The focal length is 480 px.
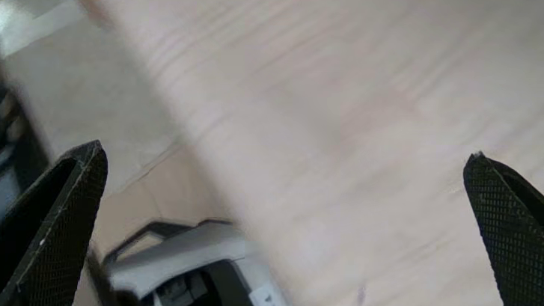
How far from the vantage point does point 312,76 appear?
1.033ft

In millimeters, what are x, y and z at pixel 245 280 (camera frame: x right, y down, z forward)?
(-50, 234, 869)

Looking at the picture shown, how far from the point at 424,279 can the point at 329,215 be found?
0.061 metres

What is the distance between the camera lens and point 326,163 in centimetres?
28.7

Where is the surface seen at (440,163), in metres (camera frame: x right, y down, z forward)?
(0.090, 0.006, 0.264)

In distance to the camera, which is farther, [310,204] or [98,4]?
[98,4]

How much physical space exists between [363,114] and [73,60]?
1.689 m

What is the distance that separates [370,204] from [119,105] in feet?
4.669

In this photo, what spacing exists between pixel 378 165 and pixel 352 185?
0.018 meters

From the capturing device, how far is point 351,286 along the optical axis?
9.89 inches

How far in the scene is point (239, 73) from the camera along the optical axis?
0.337 m

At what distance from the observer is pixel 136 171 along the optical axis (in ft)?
4.690

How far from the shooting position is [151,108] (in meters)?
1.490

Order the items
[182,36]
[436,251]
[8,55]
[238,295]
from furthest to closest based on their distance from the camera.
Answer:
[8,55] → [238,295] → [182,36] → [436,251]

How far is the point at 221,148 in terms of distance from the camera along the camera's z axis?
0.316 meters

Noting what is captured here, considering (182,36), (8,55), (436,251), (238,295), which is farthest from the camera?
(8,55)

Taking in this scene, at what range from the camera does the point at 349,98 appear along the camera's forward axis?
0.299 meters

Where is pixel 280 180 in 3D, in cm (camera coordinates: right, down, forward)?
(0.5, 1.7, 29.2)

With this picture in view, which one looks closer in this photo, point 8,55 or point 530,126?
point 530,126

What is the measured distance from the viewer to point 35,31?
1.897 m

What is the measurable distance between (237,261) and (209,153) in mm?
606

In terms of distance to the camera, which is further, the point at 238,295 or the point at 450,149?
the point at 238,295
